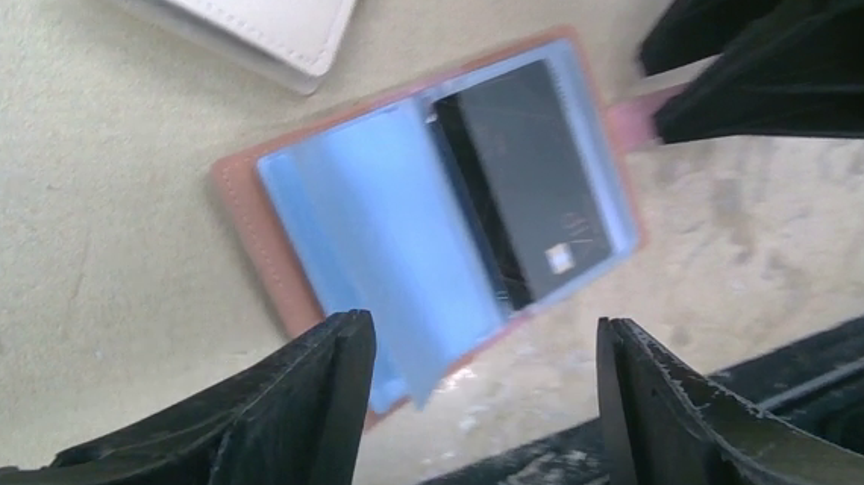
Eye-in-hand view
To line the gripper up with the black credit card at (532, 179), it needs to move 14 mm to the right.
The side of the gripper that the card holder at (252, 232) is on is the left.
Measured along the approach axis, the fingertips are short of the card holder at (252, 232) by 54 mm.
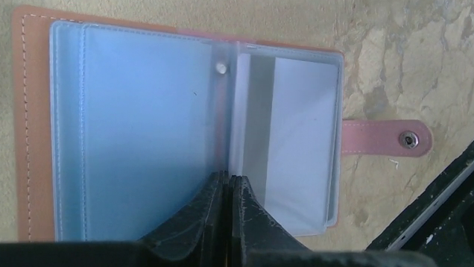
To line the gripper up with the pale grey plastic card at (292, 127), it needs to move 30 mm to the right.
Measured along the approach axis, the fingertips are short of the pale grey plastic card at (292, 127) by 26 mm.
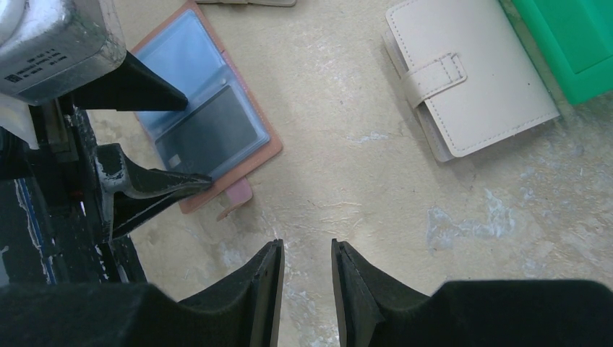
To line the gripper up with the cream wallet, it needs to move 100 mm to the right.
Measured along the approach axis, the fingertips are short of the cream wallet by 94 mm.
